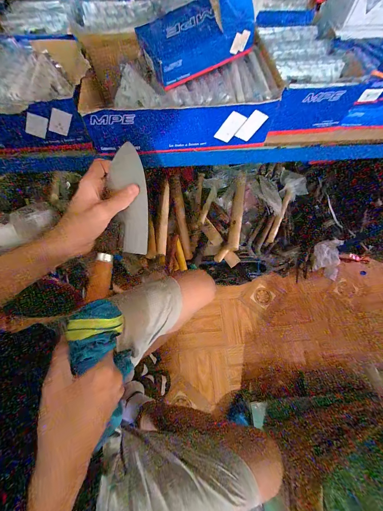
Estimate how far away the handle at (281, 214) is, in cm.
89.1
